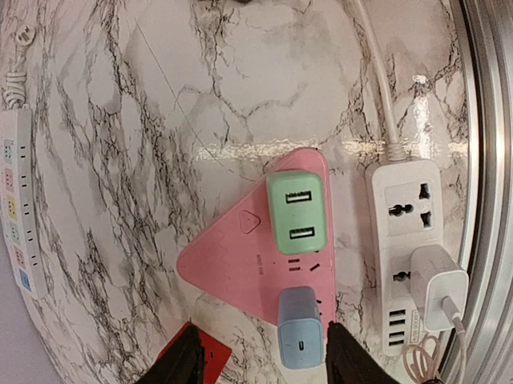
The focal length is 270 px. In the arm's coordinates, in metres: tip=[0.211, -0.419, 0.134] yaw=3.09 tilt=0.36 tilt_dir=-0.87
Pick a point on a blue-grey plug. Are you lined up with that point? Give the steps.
Blue-grey plug: pixel (300, 326)
Where the gripper would land: (297, 251)
Gap right in the image ≈ 0.008 m
Gap up in the image ≈ -0.031 m
Image right, in the arm's axes = (cos(yaw), sin(yaw)) = (cos(3.09), sin(3.09)) = (-0.999, 0.052)
Image up, in the arm's axes = (-sin(yaw), cos(yaw)) = (-0.052, -0.999)
Move = gap right × image right + gap up × image up = 0.008 × (-0.999, 0.052) + (-0.031) × (-0.052, -0.999) = (-0.006, 0.031) m
Goal = tip + move = (0.211, -0.419) + (-0.006, 0.031) = (0.205, -0.388) m
Distance to move = √((-0.006)² + 0.031²) = 0.032 m
Lined up (within 0.02 m)? 0.032 ≥ 0.02, so no
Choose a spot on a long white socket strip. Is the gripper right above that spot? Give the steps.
Long white socket strip: pixel (403, 190)
Where the gripper would land: (297, 251)
Gap right in the image ≈ 0.069 m
Gap up in the image ≈ 0.045 m
Image right, in the arm's axes = (cos(yaw), sin(yaw)) = (cos(3.09), sin(3.09)) = (-0.999, 0.052)
Image up, in the arm's axes = (-sin(yaw), cos(yaw)) = (-0.052, -0.999)
Move = gap right × image right + gap up × image up = 0.069 × (-0.999, 0.052) + 0.045 × (-0.052, -0.999) = (-0.071, -0.041) m
Goal = tip + move = (0.211, -0.419) + (-0.071, -0.041) = (0.140, -0.460) m
Distance to move = √((-0.071)² + (-0.041)²) = 0.082 m
Lined up (within 0.02 m)? 0.082 ≥ 0.02, so no
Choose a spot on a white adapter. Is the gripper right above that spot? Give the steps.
White adapter: pixel (438, 279)
Where the gripper would land: (297, 251)
Gap right in the image ≈ 0.086 m
Gap up in the image ≈ 0.001 m
Image right, in the arm's axes = (cos(yaw), sin(yaw)) = (cos(3.09), sin(3.09)) = (-0.999, 0.052)
Image up, in the arm's axes = (-sin(yaw), cos(yaw)) = (-0.052, -0.999)
Move = gap right × image right + gap up × image up = 0.086 × (-0.999, 0.052) + 0.001 × (-0.052, -0.999) = (-0.086, 0.003) m
Goal = tip + move = (0.211, -0.419) + (-0.086, 0.003) = (0.125, -0.416) m
Distance to move = √((-0.086)² + 0.003²) = 0.086 m
Lined up (within 0.02 m)? 0.086 ≥ 0.02, so no
